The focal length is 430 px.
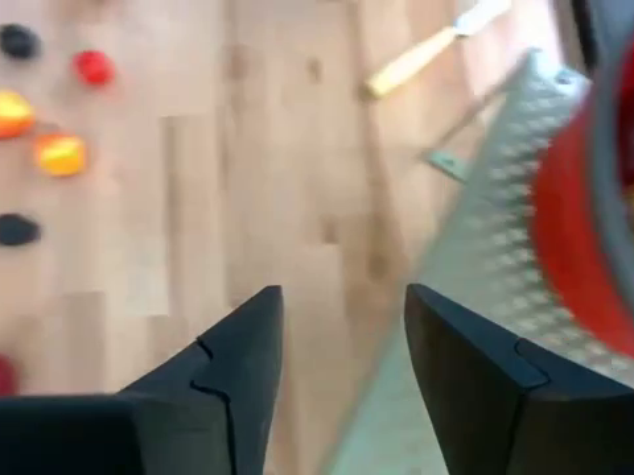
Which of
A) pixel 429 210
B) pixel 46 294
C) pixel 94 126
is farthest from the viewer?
pixel 429 210

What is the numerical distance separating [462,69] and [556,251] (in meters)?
0.266

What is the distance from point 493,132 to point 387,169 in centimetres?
13.4

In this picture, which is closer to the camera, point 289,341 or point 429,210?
point 289,341

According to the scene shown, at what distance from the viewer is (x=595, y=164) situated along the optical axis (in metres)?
0.142

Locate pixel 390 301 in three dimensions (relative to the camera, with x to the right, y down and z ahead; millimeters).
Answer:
(58, 51, 346)

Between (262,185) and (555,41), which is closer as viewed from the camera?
(262,185)

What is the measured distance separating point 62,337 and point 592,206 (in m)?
0.319

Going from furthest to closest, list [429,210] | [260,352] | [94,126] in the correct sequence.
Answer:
[429,210] > [94,126] > [260,352]

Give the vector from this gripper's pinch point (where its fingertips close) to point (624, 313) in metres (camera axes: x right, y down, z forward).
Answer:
(0.097, 0.009, 0.039)

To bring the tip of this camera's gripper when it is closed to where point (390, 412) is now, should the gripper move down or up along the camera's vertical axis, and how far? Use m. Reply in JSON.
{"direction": "down", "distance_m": 0.061}

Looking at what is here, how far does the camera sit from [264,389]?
82 millimetres

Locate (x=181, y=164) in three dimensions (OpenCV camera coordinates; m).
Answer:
(-0.105, -0.057, 0.334)

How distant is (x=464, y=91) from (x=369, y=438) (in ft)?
1.061

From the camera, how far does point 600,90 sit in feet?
0.485

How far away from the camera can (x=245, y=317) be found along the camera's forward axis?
0.281 ft

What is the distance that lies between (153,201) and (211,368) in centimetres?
28.5

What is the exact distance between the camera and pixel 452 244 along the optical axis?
0.217m

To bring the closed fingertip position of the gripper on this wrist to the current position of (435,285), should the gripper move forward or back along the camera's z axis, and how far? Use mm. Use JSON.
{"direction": "forward", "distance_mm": 102}

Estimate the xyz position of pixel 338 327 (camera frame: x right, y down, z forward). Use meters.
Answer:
(0.017, 0.070, 0.334)

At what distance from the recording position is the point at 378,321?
0.341 meters

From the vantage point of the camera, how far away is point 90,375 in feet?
0.968

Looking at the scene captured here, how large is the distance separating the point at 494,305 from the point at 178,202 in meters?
0.233

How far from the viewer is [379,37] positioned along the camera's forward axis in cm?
39.0

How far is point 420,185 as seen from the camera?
0.370 meters

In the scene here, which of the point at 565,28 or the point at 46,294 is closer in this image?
the point at 46,294

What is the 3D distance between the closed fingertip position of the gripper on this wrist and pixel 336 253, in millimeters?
235
